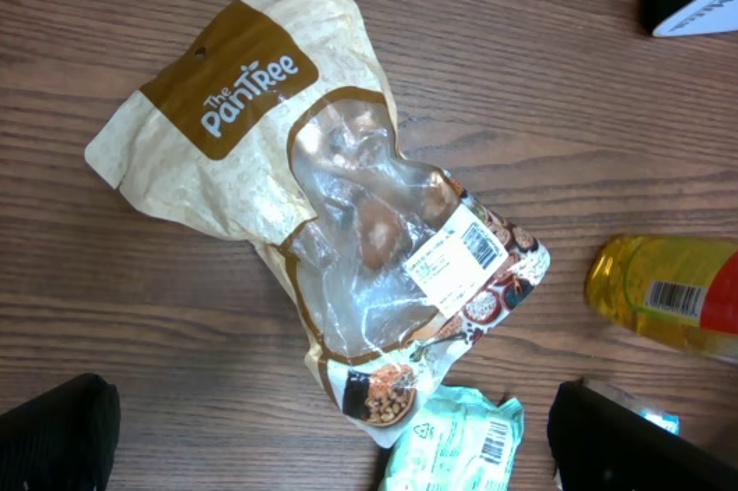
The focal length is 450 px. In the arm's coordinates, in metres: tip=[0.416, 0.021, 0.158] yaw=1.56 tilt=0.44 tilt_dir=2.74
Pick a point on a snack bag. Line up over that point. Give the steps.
Snack bag: at (247, 150)
Where the gripper would land: (277, 285)
Error right in the picture ≈ -0.017 m
Error up in the picture ≈ 0.068 m
Picture right, in the arm's axes = (cos(yaw), sin(yaw)) = (cos(1.56), sin(1.56)) = (0.011, 1.000)
Picture up, in the arm's axes = (-sin(yaw), cos(yaw)) = (-1.000, 0.011)
Move = error right * picture right + error up * picture up = -0.017 * (0.011, 1.000) + 0.068 * (-1.000, 0.011) = (-0.068, -0.016) m
Goal = tip + move = (0.416, 0.021) + (-0.068, -0.016) = (0.348, 0.005) m
Length of the move = sqrt((-0.068)^2 + (-0.016)^2) = 0.070 m
Lined up before moving (within 0.02 m)? 0.070 >= 0.02, so no
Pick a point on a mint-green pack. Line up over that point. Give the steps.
Mint-green pack: at (457, 444)
Where the gripper would land: (277, 285)
Error right in the picture ≈ 0.101 m
Error up in the picture ≈ -0.091 m
Picture right, in the arm's axes = (cos(yaw), sin(yaw)) = (cos(1.56), sin(1.56)) = (0.011, 1.000)
Picture up, in the arm's axes = (-sin(yaw), cos(yaw)) = (-1.000, 0.011)
Move = error right * picture right + error up * picture up = 0.101 * (0.011, 1.000) + (-0.091) * (-1.000, 0.011) = (0.092, 0.100) m
Goal = tip + move = (0.416, 0.021) + (0.092, 0.100) = (0.508, 0.121) m
Length of the move = sqrt(0.092^2 + 0.100^2) = 0.136 m
Lined up before moving (within 0.02 m)? 0.136 >= 0.02, so no
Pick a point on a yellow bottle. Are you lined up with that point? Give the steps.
Yellow bottle: at (682, 288)
Where the gripper would land: (277, 285)
Error right in the picture ≈ 0.202 m
Error up in the picture ≈ 0.003 m
Picture right, in the arm's axes = (cos(yaw), sin(yaw)) = (cos(1.56), sin(1.56)) = (0.011, 1.000)
Picture up, in the arm's axes = (-sin(yaw), cos(yaw)) = (-1.000, 0.011)
Move = error right * picture right + error up * picture up = 0.202 * (0.011, 1.000) + 0.003 * (-1.000, 0.011) = (-0.001, 0.202) m
Goal = tip + move = (0.416, 0.021) + (-0.001, 0.202) = (0.415, 0.223) m
Length of the move = sqrt((-0.001)^2 + 0.202^2) = 0.202 m
Lined up (within 0.02 m)? 0.202 >= 0.02, so no
